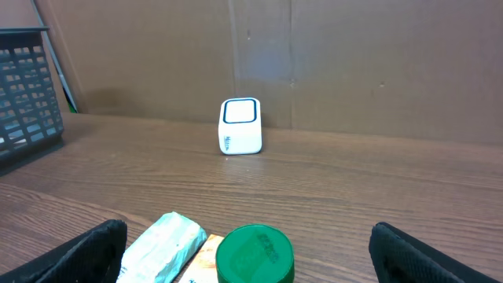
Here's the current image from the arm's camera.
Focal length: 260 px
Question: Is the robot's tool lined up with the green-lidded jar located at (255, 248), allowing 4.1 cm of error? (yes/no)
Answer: no

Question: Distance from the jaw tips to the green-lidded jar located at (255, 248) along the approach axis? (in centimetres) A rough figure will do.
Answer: 9 cm in the pointing direction.

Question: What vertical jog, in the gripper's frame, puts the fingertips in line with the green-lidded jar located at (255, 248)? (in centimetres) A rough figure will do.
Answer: Move the gripper 10 cm down.

